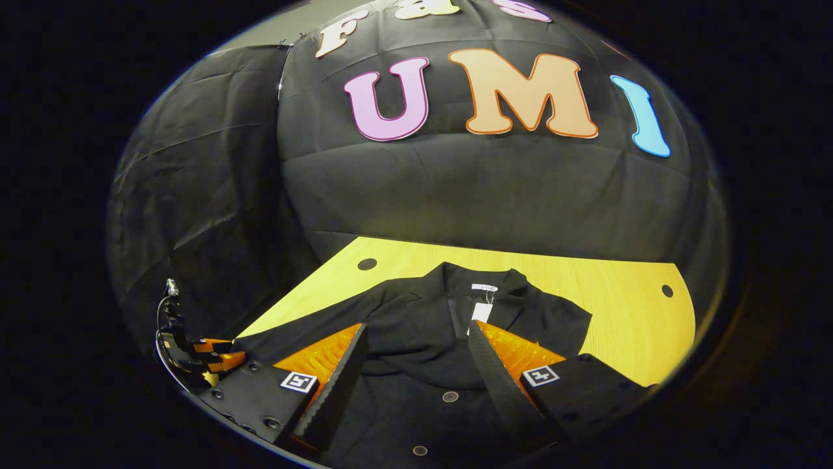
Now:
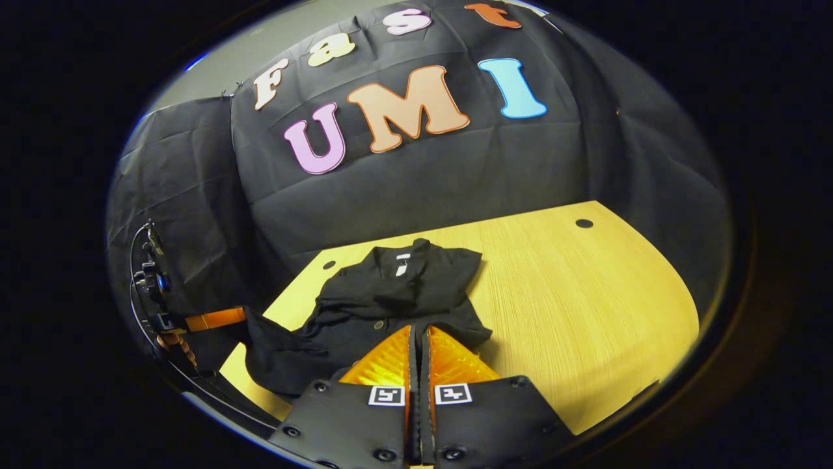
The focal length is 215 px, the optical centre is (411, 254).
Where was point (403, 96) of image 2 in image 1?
[527, 76]
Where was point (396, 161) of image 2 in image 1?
[494, 152]
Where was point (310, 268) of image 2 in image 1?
[340, 259]
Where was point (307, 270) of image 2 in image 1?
[336, 261]
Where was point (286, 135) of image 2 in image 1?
[347, 87]
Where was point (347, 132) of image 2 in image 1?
[435, 97]
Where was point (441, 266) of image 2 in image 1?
[542, 320]
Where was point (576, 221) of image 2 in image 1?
[662, 287]
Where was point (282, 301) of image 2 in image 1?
[295, 299]
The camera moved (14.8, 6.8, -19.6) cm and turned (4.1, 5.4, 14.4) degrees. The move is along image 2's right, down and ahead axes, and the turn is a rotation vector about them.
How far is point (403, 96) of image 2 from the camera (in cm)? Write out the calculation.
In image 1: (527, 76)
Lens distortion: too large to triangulate
Depth by eye ≈ 53.0 cm
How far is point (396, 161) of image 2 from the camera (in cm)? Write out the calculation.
In image 1: (494, 152)
Lens distortion: too large to triangulate
Depth by eye ≈ 68.7 cm
